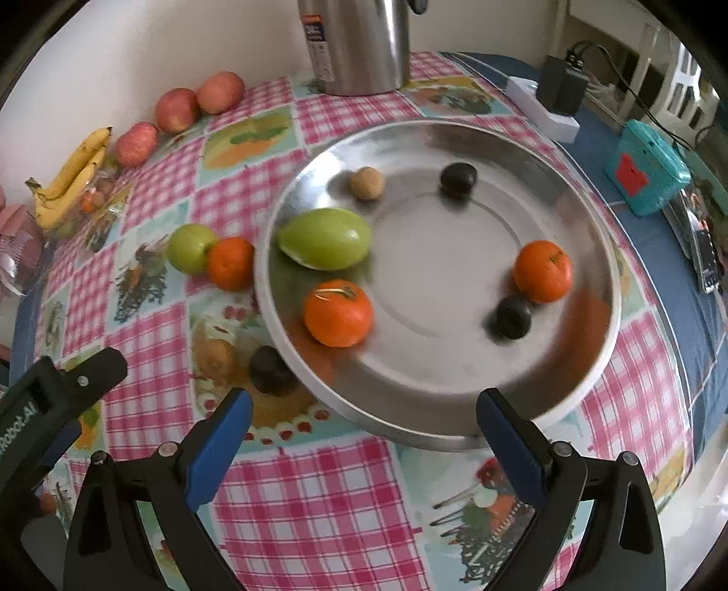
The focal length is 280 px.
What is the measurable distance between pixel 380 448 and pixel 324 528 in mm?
61

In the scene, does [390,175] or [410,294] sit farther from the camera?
[390,175]

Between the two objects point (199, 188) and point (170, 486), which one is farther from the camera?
point (199, 188)

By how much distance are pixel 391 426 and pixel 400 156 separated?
0.20 m

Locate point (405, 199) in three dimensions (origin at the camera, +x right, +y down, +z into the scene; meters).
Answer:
(0.032, -0.086, 0.197)

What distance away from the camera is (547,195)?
0.17 meters

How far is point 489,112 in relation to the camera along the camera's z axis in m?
0.23

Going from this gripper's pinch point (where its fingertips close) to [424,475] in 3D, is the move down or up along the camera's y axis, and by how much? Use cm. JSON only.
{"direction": "down", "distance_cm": 5.3}

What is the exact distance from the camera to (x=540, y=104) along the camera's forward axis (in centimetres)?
20.1

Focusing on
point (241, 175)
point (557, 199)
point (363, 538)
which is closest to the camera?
point (363, 538)

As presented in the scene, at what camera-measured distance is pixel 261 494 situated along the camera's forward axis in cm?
13.7

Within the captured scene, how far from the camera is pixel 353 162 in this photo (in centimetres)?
19.4

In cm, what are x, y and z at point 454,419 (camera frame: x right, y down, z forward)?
(4.6, 5.4, 12.8)

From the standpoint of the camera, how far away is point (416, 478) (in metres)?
0.13

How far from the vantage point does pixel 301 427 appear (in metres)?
0.15

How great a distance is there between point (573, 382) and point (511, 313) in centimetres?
5.4

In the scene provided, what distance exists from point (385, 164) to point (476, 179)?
0.07 metres

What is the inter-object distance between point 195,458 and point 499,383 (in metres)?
0.15

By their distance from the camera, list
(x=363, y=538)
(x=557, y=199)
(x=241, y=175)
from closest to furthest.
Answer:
(x=363, y=538) → (x=557, y=199) → (x=241, y=175)

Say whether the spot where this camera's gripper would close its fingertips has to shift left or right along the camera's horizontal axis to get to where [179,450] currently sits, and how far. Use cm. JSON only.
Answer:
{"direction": "left", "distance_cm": 5.6}

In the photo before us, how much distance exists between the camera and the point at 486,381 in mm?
147

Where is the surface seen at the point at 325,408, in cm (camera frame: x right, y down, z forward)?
(-2.1, 5.5, 15.3)

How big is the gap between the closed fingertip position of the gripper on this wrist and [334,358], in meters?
0.03

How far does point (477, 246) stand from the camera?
0.18 meters

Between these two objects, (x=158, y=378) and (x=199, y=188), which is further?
(x=199, y=188)

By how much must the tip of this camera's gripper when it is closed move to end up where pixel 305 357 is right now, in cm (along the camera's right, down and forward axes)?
(-2.9, -1.5, 0.5)

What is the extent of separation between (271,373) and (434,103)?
31.4 centimetres
